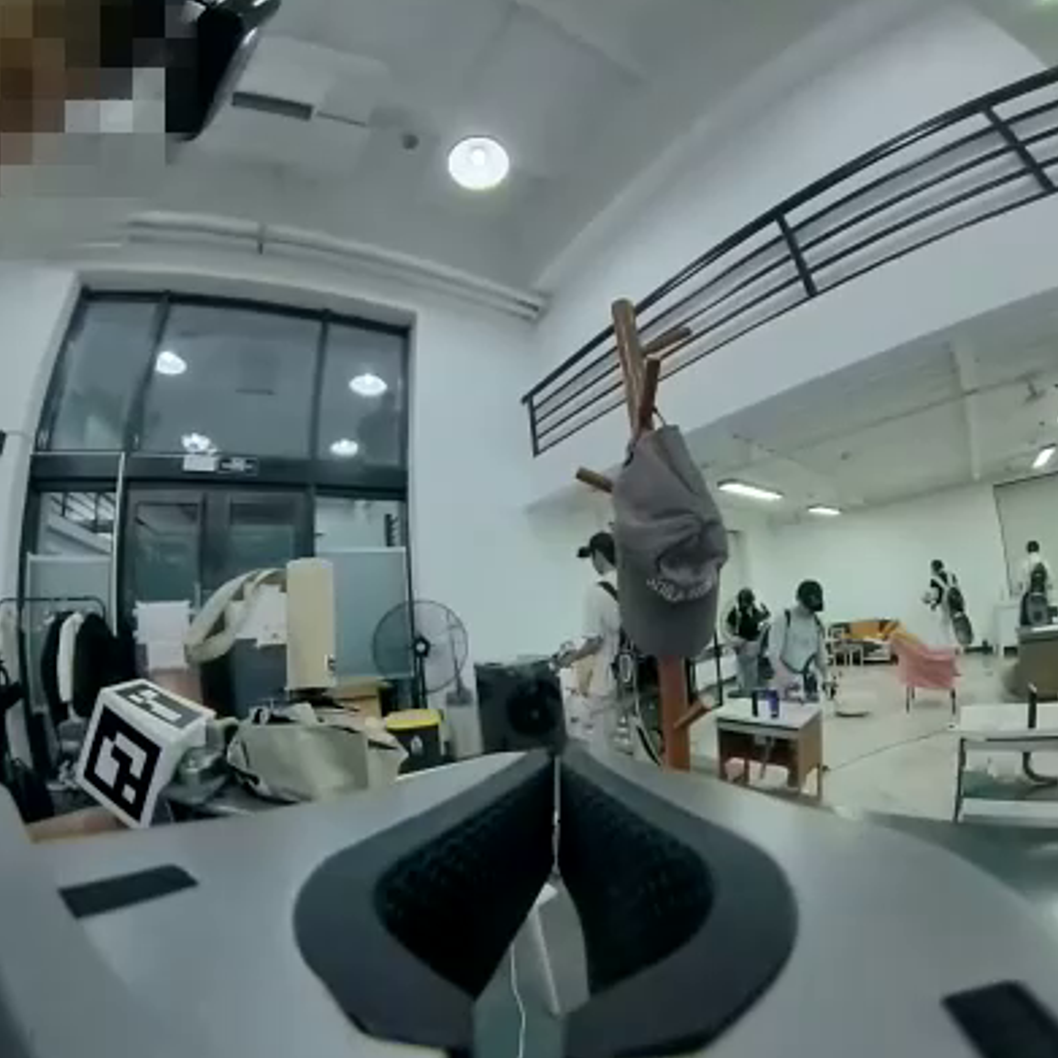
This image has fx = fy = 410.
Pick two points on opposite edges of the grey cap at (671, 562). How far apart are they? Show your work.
True size: about 25.2 cm
Edges: (671, 426), (671, 656)
Apparent size = 656 - 426 = 230 px
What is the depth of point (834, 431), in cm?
294.3
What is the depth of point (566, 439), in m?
3.683
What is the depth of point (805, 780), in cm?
204.2
